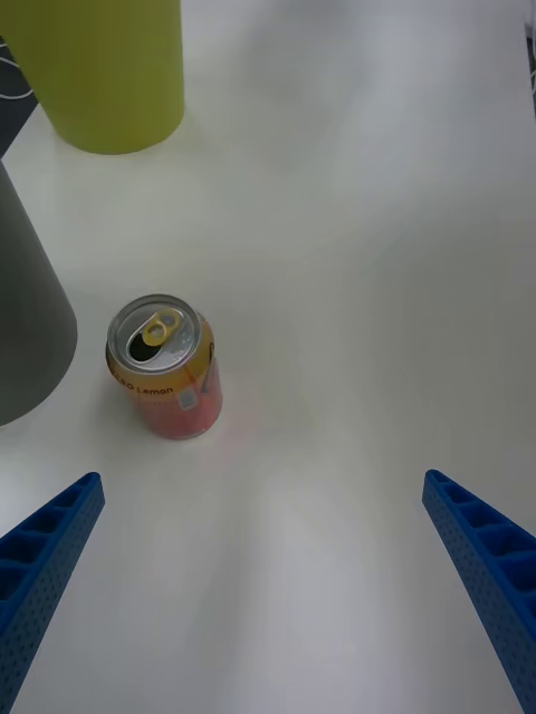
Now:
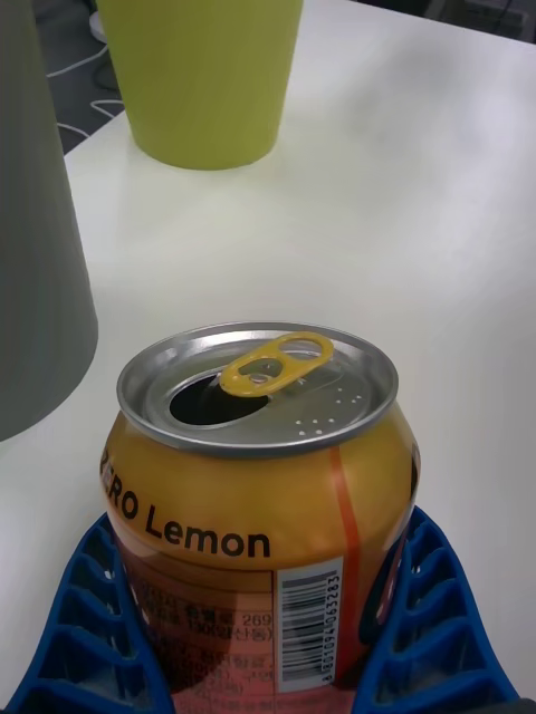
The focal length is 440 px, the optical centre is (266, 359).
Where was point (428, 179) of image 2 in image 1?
[321, 124]
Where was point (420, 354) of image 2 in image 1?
[323, 286]
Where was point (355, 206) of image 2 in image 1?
[261, 165]
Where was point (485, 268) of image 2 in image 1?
[371, 203]
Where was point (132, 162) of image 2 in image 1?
[61, 156]
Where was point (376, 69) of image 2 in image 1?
[267, 8]
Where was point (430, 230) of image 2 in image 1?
[326, 175]
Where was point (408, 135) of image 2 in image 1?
[301, 81]
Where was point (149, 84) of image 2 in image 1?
[60, 89]
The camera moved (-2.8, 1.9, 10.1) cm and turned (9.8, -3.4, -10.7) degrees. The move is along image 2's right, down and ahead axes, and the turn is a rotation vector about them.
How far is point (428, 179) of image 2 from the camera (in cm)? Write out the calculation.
Same point in image 1: (321, 124)
Lens distortion: small
Without the rotation = (321, 124) rotated by (-9.8, 3.4, 10.7) degrees = (377, 226)
Disparity in x = 377 − 428 = -51 px
Pixels from centre = 377 − 266 = 111 px
Depth = (focal length × move right − pixels from centre × move ahead) ÷ disparity = (440 × (-2.8) − 111 × 10.1) ÷ (-51) = (-1232 − 1121.1) ÷ (-51) = -2353.1 ÷ (-51) = 46.1 cm
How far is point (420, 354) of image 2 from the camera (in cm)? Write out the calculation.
Same point in image 1: (323, 286)
Lens distortion: small
Without the rotation = (323, 286) rotated by (-9.8, 3.4, 10.7) degrees = (354, 375)
Disparity in x = 354 − 420 = -66 px
Pixels from centre = 354 − 266 = 88 px
Depth = (focal length × move right − pixels from centre × move ahead) ÷ disparity = (440 × (-2.8) − 88 × 10.1) ÷ (-66) = (-1232 − 888.8) ÷ (-66) = -2120.8 ÷ (-66) = 32.1 cm
